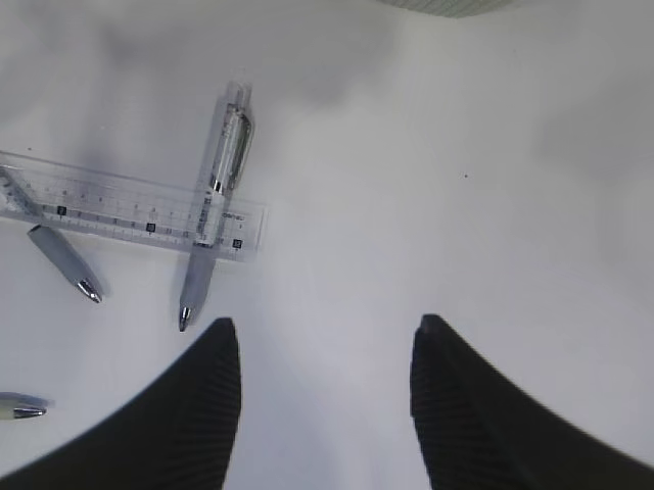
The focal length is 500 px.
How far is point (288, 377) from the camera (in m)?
0.318
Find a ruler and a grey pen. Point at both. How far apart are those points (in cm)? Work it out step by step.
Ruler: pixel (105, 204), depth ≈ 28.8 cm
Grey pen: pixel (232, 148), depth ≈ 29.2 cm
Gap in the image plane ≈ 7.8 cm
Depth gap = 29.2 - 28.8 = 0.4 cm
Straight-line distance = √(gap in the image plane² + depth gap²) = √(7.8² + 0.4²) = 7.8 cm
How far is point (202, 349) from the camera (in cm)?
9.8
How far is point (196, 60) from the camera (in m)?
0.296
